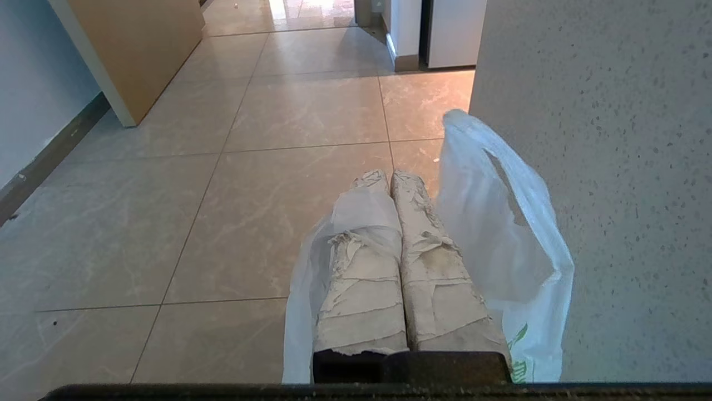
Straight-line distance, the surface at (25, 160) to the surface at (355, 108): 3.8 feet.
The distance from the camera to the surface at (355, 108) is 4.9 feet.
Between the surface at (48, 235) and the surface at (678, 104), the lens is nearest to the surface at (678, 104).
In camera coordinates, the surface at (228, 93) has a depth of 5.4 feet.
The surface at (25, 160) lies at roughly 3.9 feet from the camera.
